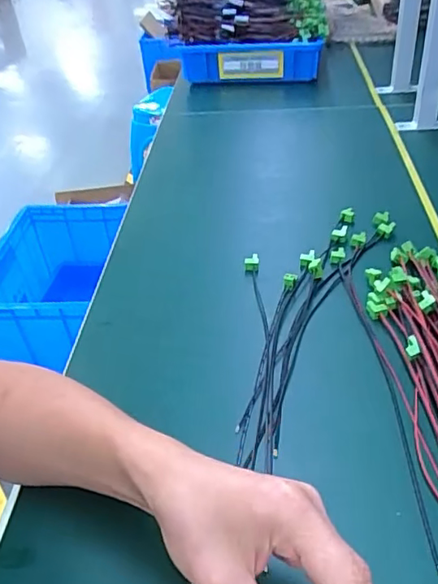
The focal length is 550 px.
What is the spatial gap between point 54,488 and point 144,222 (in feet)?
1.488

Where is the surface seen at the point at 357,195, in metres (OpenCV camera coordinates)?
(0.178, -0.123, 0.702)

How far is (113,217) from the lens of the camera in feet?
4.261

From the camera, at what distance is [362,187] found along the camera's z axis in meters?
0.719

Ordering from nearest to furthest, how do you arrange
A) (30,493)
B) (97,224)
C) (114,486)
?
(114,486), (30,493), (97,224)

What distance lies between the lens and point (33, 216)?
128.7 centimetres

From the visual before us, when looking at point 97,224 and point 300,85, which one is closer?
point 300,85

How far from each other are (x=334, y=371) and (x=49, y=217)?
97.1cm

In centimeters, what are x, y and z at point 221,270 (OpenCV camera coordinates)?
(0.4, -2.7, 72.9)

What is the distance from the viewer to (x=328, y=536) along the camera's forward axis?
0.820 ft

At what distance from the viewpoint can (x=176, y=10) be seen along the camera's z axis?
105.8 cm

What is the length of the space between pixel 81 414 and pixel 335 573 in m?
0.198

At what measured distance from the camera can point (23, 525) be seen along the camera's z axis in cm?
38.3

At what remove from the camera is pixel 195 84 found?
3.651 feet

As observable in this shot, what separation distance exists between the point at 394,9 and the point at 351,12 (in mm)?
102

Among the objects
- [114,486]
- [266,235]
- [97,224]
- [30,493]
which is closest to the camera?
[114,486]

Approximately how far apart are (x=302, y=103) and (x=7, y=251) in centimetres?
66.5

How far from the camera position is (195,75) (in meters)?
1.131

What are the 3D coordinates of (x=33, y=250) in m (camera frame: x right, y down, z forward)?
(-0.442, -0.097, 1.323)

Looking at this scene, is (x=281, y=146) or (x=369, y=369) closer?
(x=369, y=369)

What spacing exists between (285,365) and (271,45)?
776 millimetres

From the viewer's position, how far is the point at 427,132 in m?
0.897

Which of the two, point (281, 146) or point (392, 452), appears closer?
point (392, 452)
